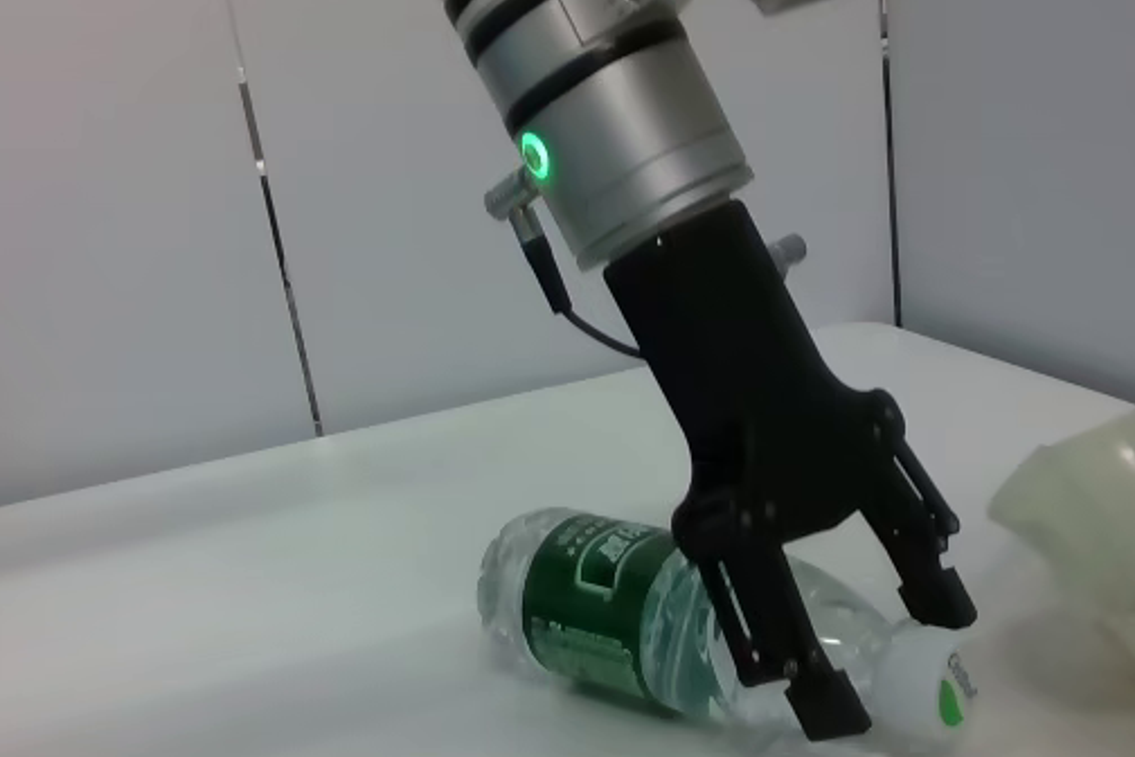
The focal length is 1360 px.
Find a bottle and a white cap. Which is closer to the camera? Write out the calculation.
Bottle: pixel (591, 600), depth ≈ 45.2 cm
White cap: pixel (922, 692), depth ≈ 38.9 cm
Depths: 38.9 < 45.2
Closer to the camera: white cap
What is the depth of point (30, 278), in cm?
78.7
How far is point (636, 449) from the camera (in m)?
0.74
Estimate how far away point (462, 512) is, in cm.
68.2
